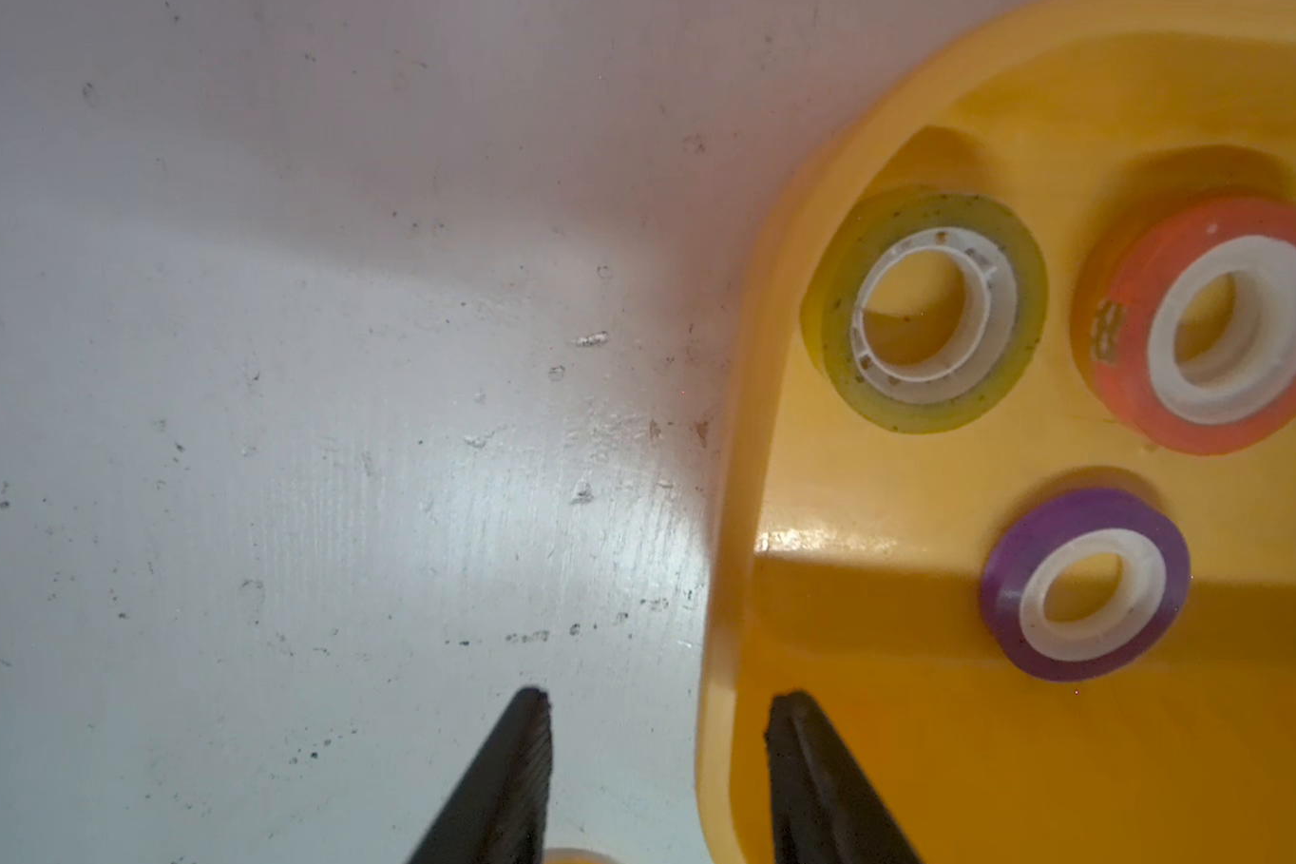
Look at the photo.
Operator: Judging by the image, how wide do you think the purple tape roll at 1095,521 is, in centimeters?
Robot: Somewhere near 5.3 centimeters.
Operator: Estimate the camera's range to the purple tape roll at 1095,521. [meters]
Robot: I'd estimate 0.164 meters.
